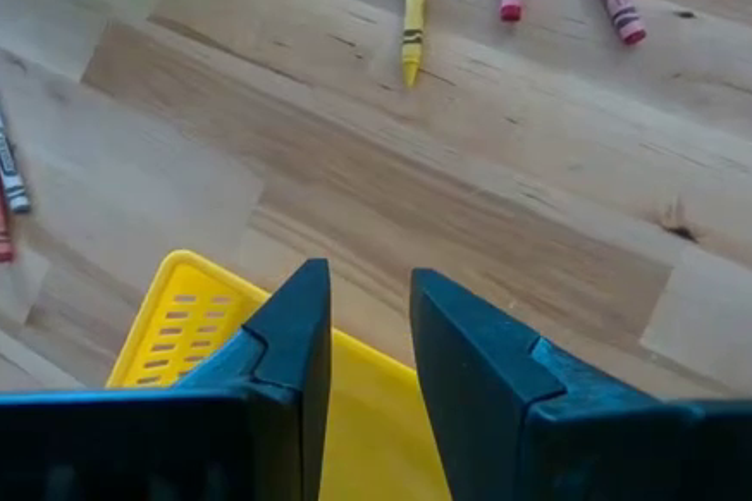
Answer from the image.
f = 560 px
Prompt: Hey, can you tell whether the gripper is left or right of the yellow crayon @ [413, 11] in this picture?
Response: Left.

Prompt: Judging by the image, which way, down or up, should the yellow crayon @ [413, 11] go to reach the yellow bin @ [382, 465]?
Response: Down.

